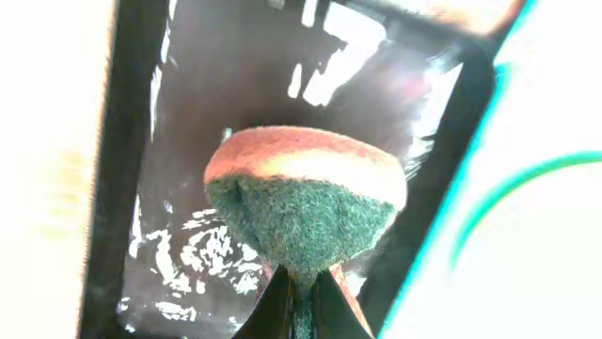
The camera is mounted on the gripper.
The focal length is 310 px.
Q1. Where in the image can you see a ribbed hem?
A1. No ribbed hem in this image

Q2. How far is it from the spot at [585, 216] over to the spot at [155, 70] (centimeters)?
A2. 31.2

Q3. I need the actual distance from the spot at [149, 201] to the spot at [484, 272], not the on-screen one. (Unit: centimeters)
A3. 25.3

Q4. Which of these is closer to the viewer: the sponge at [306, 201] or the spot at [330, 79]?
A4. sponge at [306, 201]

